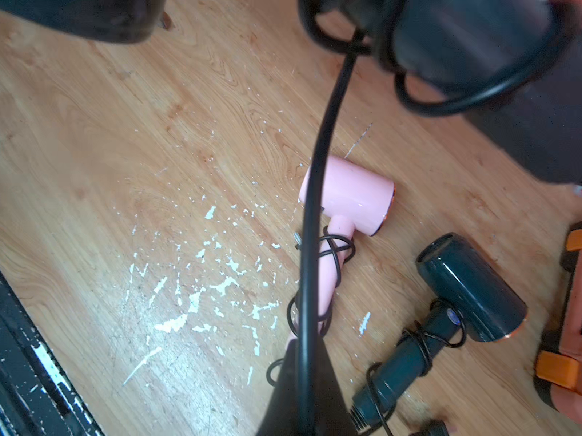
**Need depth of the teal dryer @ [470, 287] from the camera.
Options: 27.8cm | 17.4cm**
27.8cm

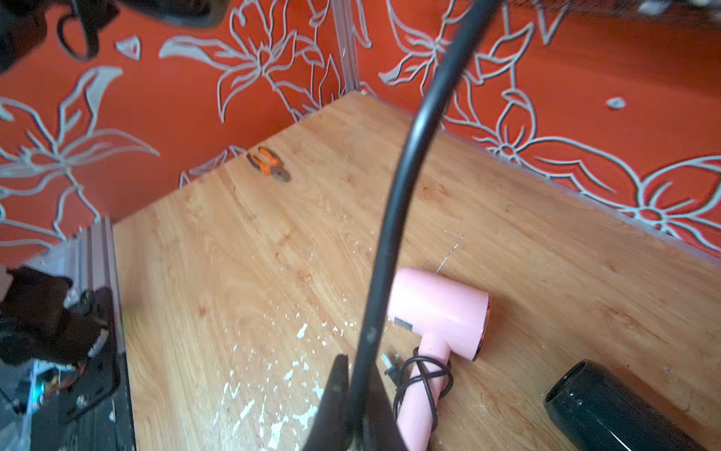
**Need depth of the black dryer @ [604, 411] from the camera.
Options: 23.2cm | 35.3cm | 53.8cm | 15.2cm**
23.2cm

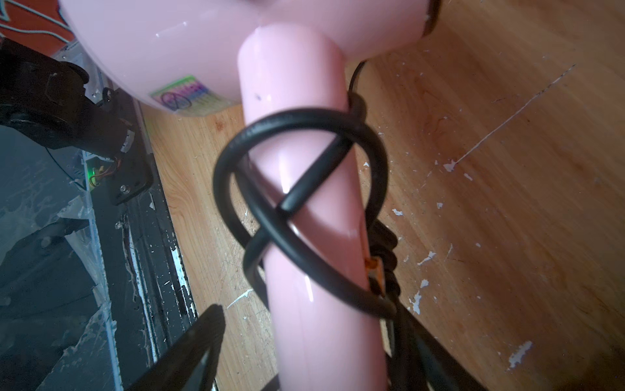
**Need depth of the spot at [48, 201] from the camera.
Options: 5.4cm | 37.2cm | 10.3cm | 19.6cm**
37.2cm

